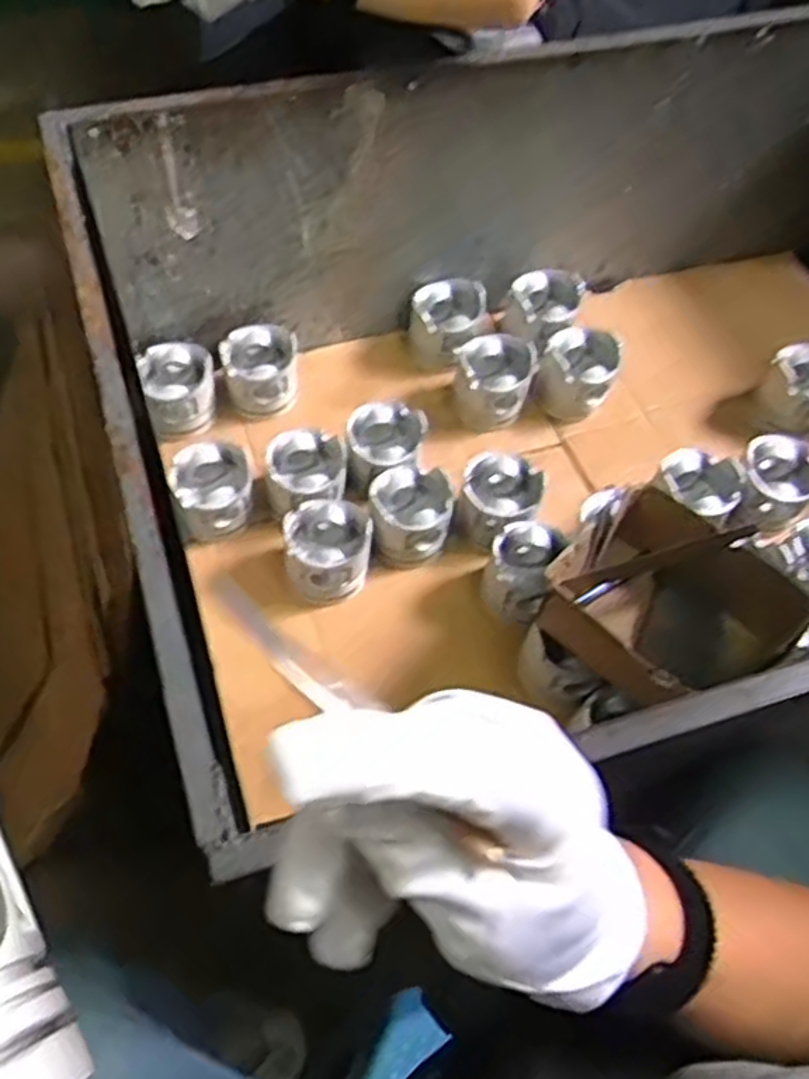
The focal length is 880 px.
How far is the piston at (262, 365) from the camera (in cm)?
109.0
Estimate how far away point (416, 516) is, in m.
0.966
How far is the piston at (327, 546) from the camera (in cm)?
97.2
